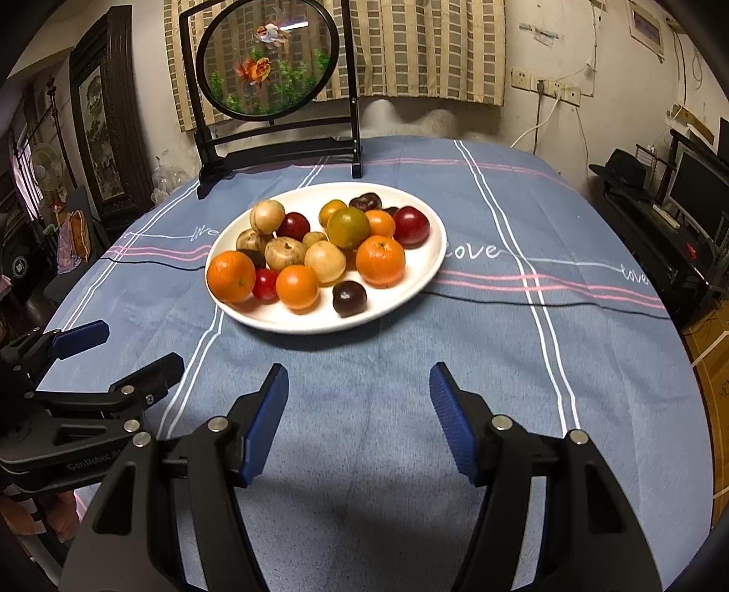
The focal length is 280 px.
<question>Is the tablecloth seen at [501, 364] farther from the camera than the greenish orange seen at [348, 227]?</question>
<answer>Nope.</answer>
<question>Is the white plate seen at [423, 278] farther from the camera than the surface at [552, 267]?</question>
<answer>Nope.</answer>
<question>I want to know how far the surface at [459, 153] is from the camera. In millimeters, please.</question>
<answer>510</answer>
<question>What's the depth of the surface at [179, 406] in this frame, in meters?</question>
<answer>0.187</answer>
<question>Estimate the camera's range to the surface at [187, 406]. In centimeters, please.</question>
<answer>18.7</answer>
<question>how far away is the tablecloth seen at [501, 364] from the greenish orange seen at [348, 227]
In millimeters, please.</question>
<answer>174</answer>
